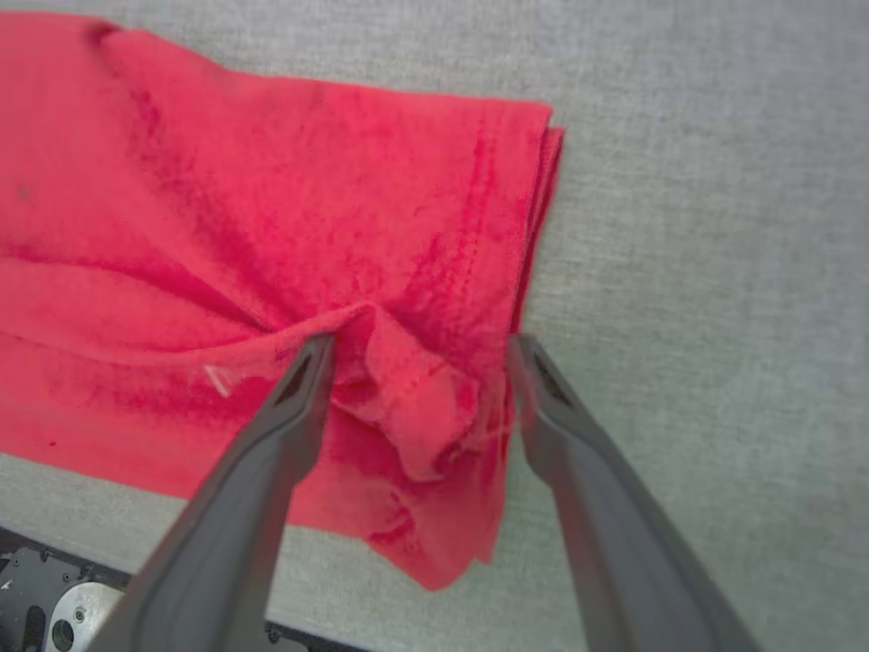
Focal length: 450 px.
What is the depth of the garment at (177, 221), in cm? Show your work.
Real size ≈ 13.3 cm
Endpoints: (128, 483), (208, 61)
Apparent size = √((208 - 128)² + (483 - 61)²) = 430 px
Depth = focal length · real size / apparent size = 450 · 13.3 / 430 = 13.9 cm
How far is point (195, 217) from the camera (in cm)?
12.6
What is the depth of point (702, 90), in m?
0.11
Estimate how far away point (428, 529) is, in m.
0.12
